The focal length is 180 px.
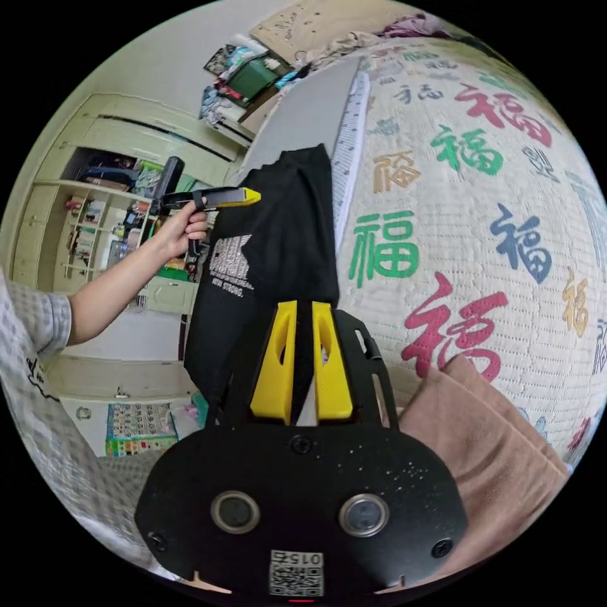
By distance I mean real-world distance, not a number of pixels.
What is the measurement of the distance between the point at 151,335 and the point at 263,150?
311.2 centimetres

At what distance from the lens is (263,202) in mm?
412

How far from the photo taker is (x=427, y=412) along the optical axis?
0.097m

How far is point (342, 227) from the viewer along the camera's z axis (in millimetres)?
274

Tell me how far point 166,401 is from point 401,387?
2.563 metres

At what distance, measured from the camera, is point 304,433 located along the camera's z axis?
47mm

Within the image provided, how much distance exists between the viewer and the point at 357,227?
0.259 m

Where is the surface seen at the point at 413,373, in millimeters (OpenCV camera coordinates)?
(133, 80, 184)

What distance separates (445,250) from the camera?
0.168 m

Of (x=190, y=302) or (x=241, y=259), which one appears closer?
(x=241, y=259)

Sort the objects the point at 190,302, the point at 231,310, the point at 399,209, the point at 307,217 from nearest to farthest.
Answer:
the point at 399,209 → the point at 307,217 → the point at 231,310 → the point at 190,302

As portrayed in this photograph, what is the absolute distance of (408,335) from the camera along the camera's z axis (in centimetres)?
19.5

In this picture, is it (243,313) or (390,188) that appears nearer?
(390,188)

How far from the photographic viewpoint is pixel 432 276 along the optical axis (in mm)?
180

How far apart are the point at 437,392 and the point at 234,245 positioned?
1.838ft

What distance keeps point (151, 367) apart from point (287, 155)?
342.1cm

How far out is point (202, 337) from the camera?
57.9 centimetres

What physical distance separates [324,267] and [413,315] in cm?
14.8

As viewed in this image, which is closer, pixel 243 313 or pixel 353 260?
pixel 353 260

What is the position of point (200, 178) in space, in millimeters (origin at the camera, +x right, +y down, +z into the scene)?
(-1406, -1740, 1785)

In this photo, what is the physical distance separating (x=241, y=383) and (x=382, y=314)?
203mm

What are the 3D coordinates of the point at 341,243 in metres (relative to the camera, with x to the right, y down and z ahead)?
(0.060, -0.105, 0.277)

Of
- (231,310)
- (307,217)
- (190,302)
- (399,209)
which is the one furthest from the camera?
(190,302)
